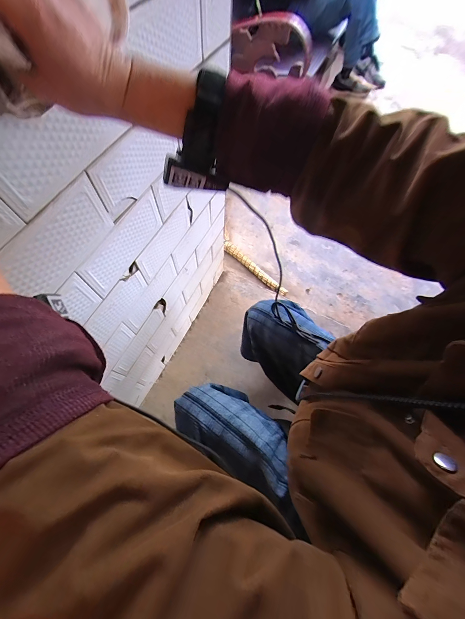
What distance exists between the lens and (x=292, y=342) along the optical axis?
574mm

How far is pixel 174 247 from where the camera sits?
2.093ft

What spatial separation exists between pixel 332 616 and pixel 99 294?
46.8 centimetres

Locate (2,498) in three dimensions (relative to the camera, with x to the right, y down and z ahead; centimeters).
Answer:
(-11.1, 9.1, 12.4)

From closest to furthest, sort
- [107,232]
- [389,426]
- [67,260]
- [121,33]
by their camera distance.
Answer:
[389,426] → [121,33] → [67,260] → [107,232]

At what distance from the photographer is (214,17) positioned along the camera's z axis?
0.411 metres

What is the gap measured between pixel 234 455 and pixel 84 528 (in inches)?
14.97

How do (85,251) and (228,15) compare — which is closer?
(85,251)

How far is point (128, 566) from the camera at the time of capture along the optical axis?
11.3 cm

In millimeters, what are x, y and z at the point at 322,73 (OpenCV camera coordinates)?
(697, -1838, 1996)

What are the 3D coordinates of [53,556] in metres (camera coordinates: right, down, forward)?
(-0.080, 0.110, 0.115)

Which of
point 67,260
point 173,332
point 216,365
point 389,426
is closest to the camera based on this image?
point 389,426

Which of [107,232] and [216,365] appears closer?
[107,232]

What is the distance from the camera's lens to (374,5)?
159.3cm

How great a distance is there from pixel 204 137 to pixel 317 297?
1.063 m

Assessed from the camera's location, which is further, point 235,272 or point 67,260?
point 235,272

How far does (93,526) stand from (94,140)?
0.380m

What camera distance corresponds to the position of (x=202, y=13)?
0.389 meters

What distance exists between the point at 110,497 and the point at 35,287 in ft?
0.994

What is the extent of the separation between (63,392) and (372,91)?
266.8cm

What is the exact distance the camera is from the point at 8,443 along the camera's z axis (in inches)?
5.31

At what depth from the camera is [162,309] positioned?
0.741 meters

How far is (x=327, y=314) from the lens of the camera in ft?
3.770
